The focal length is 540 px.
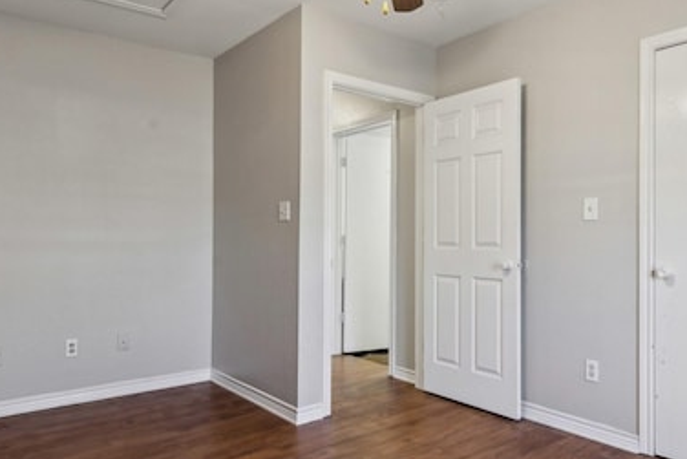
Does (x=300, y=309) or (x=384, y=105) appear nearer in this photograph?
(x=300, y=309)

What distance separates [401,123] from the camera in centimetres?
400

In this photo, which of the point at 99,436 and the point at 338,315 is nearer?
the point at 99,436

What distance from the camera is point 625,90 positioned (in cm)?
266

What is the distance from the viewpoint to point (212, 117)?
4.15m

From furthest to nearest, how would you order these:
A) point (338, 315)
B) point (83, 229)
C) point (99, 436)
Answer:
point (338, 315)
point (83, 229)
point (99, 436)

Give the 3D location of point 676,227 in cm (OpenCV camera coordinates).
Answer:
(159, -1, 245)

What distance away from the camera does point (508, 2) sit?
9.95ft

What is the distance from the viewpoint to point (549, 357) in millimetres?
2989

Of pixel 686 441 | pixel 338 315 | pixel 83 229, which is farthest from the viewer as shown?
pixel 338 315

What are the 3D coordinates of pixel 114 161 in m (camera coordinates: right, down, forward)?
(-1.52, -0.45, 3.76)

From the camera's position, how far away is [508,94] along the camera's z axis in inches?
123

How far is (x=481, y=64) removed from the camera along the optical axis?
343 cm

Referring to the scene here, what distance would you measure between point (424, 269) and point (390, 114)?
1218 millimetres

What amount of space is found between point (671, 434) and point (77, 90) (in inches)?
156

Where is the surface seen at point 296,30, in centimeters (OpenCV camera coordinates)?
(-26, -116, 319)

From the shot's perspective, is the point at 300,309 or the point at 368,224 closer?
the point at 300,309

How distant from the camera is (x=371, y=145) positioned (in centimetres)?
504

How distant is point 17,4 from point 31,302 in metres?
1.75

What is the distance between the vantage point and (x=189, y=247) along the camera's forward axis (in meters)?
4.05

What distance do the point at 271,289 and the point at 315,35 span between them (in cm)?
155

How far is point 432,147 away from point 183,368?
2389mm

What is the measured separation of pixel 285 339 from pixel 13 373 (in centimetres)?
167
